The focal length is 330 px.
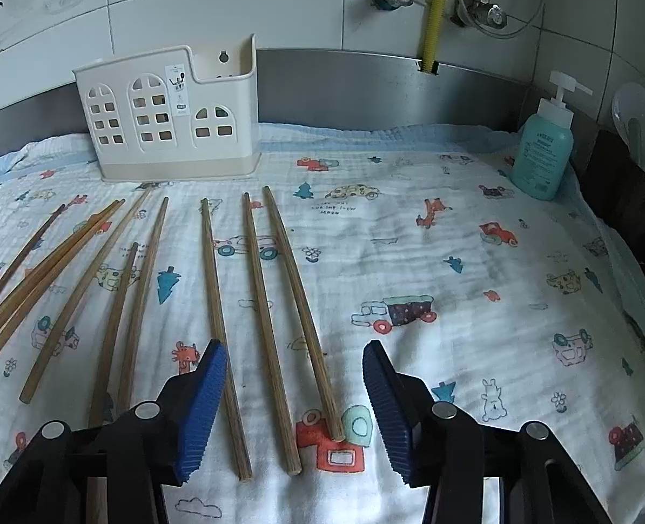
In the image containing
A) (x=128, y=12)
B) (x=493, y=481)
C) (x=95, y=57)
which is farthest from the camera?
(x=95, y=57)

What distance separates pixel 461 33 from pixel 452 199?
28.6 centimetres

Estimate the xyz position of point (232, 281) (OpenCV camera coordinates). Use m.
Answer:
(-0.061, 0.013, 0.219)

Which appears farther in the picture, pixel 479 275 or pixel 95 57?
pixel 95 57

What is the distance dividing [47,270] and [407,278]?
0.949 ft

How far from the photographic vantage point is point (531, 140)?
1.048 ft

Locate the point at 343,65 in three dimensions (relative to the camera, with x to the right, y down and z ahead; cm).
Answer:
(3.2, -25.9, 38.3)

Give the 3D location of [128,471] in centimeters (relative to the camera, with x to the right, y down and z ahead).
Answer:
(-3.8, 4.2, 4.8)

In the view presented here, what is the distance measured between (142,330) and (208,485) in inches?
4.13

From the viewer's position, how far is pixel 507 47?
0.378m

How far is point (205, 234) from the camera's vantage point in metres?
0.247

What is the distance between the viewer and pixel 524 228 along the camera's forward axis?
0.287m

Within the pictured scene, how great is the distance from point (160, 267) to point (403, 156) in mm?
296

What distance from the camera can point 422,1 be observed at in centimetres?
33.9

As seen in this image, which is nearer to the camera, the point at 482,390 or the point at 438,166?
the point at 482,390

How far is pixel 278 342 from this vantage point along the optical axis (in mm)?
186

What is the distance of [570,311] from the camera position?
0.693 feet

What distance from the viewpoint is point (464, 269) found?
0.781 feet

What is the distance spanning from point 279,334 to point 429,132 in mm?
385

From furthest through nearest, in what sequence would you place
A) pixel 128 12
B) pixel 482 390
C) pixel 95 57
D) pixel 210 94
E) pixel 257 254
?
pixel 95 57 → pixel 128 12 → pixel 210 94 → pixel 257 254 → pixel 482 390

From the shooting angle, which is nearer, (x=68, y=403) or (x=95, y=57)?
(x=68, y=403)

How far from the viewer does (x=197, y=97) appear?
26.1 centimetres

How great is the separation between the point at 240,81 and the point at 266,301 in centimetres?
19.6
